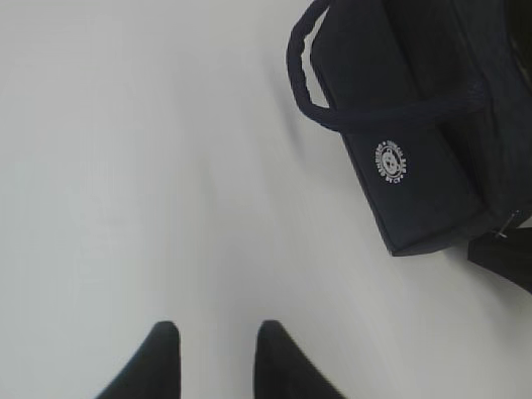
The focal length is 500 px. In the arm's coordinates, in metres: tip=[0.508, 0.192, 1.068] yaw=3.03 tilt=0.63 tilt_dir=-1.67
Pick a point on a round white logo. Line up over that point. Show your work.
Round white logo: pixel (391, 163)
Spot straight below the gripper: (216, 360)
Error right in the image ≈ 0.136 m
Error up in the image ≈ 0.149 m
Image right, in the arm's axes = (cos(yaw), sin(yaw)) = (cos(3.03), sin(3.03)) = (-0.994, 0.111)
Image up, in the arm's axes = (-sin(yaw), cos(yaw)) = (-0.111, -0.994)
Move = error right × image right + error up × image up = 0.136 × (-0.994, 0.111) + 0.149 × (-0.111, -0.994) = (-0.152, -0.133) m
New position = tip + move = (0.508, 0.192) + (-0.152, -0.133) = (0.356, 0.059) m
Distance to move = √((-0.152)² + (-0.133)²) = 0.202 m
Lined up before moving (within 0.02 m)? 0.202 ≥ 0.02, so no
